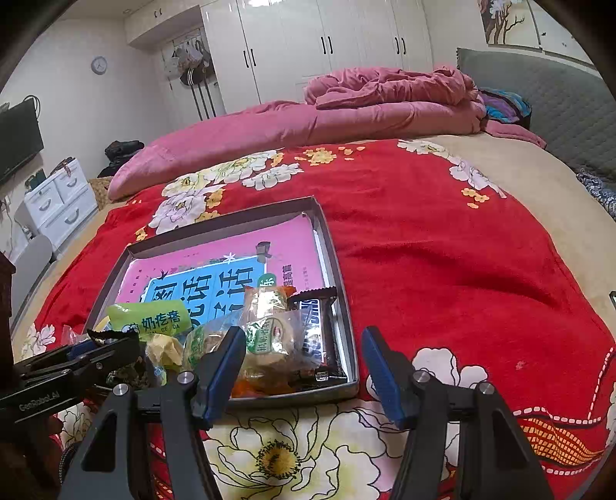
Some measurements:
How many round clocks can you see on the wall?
There is one round clock on the wall.
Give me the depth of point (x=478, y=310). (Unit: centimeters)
16.9 cm
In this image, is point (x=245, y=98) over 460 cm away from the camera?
no
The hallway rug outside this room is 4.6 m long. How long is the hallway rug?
4.6 m
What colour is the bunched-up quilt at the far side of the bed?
The bunched-up quilt is pink.
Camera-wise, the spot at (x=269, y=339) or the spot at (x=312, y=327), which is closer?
the spot at (x=269, y=339)
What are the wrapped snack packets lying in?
A shallow rectangular tray
